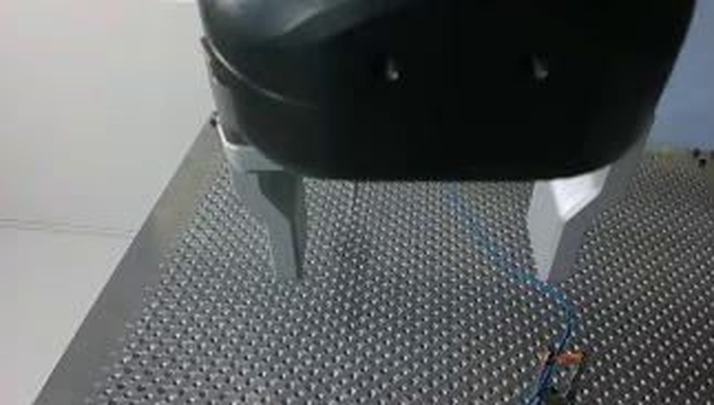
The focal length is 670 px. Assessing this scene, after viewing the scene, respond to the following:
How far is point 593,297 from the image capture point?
0.774m

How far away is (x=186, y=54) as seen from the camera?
1577mm

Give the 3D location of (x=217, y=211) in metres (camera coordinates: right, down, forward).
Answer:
(-0.183, 0.012, 0.886)

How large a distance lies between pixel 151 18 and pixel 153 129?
286 mm

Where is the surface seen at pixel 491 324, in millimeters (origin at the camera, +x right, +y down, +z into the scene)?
(149, 134, 732)

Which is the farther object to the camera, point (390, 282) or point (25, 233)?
point (25, 233)

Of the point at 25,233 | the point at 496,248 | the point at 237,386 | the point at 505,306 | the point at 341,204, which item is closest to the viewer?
the point at 237,386

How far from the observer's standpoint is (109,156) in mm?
1766

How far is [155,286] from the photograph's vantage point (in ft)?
2.503

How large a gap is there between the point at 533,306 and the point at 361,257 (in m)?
0.212

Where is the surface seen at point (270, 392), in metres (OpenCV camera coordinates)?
(-0.084, 0.184, 0.645)

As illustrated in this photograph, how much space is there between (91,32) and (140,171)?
37.4 cm

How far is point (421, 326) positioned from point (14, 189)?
1.529 m

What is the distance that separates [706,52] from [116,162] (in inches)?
54.77

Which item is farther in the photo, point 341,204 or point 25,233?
point 25,233

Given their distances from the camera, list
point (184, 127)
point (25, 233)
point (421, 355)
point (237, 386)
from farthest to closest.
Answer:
point (25, 233)
point (184, 127)
point (421, 355)
point (237, 386)

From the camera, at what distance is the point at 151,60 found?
62.91 inches

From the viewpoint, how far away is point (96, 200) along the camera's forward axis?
1.854 metres

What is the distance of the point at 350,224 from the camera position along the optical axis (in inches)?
34.48

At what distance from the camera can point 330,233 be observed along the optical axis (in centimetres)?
85.6

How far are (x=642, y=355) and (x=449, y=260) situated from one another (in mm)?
241

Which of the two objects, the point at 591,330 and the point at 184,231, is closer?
the point at 591,330

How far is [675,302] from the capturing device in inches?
30.36
